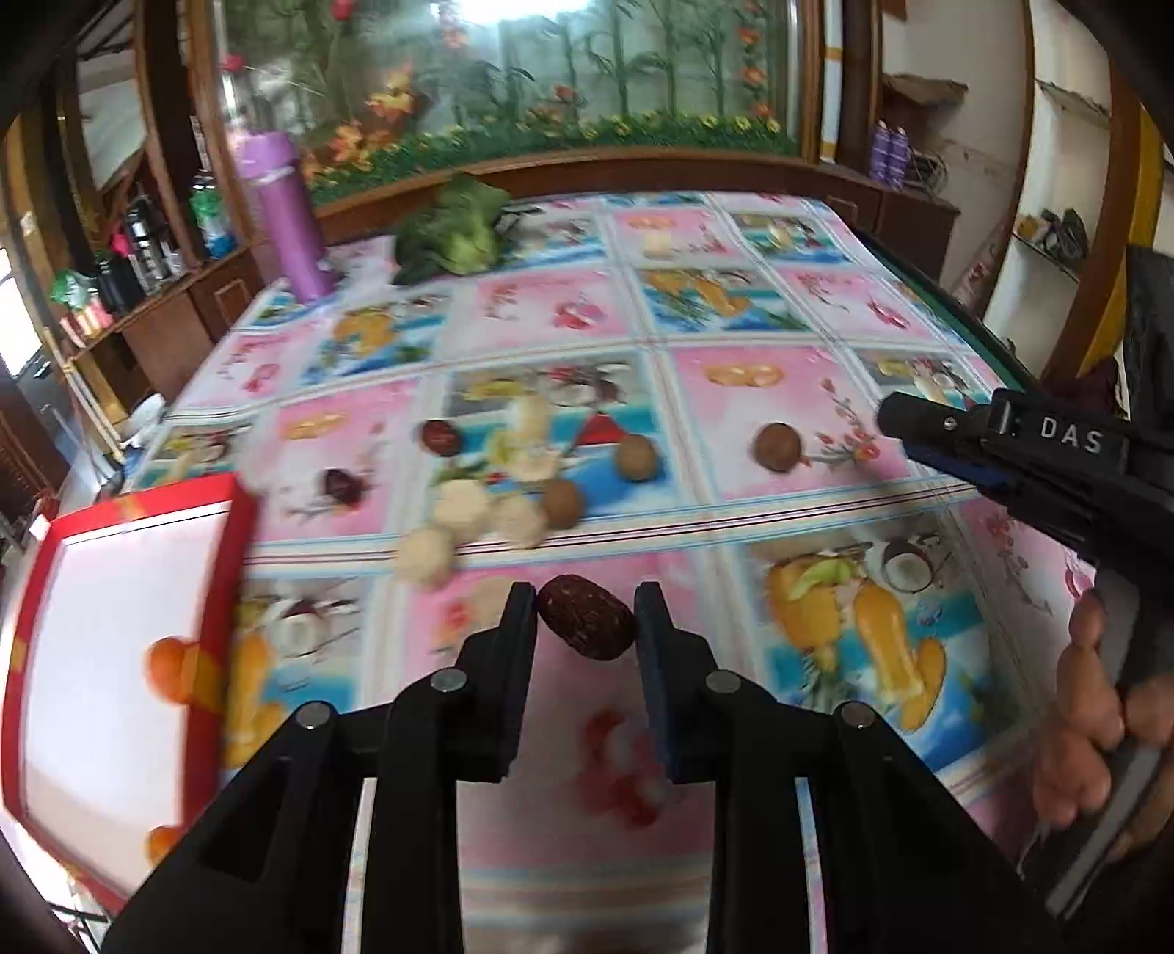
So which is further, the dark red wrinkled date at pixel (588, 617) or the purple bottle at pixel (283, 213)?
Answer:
The purple bottle lies farther out.
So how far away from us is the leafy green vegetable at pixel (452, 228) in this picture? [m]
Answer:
I'd say 0.355 m.
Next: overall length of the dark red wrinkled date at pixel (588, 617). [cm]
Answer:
I make the dark red wrinkled date at pixel (588, 617) about 2.8 cm.
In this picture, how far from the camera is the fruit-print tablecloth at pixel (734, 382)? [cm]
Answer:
Close to 26.5 cm.
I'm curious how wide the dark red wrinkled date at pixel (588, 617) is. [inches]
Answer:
I'd put it at 0.7 in.
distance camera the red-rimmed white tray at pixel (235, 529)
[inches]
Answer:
It's about 7.7 in away.
